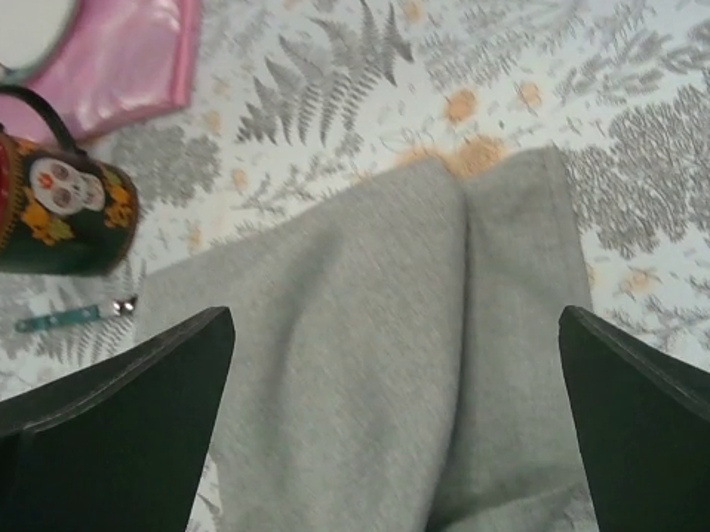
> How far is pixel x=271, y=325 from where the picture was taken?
Estimated at 36.7 cm.
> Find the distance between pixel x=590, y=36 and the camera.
It's roughly 33.1 cm from the lens.
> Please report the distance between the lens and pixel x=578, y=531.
31.5 cm.
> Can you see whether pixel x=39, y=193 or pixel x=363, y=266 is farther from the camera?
It's pixel x=39, y=193.
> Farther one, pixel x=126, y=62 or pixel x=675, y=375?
Pixel x=126, y=62 lies farther out.
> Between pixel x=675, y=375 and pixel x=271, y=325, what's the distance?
It's about 29.3 cm.
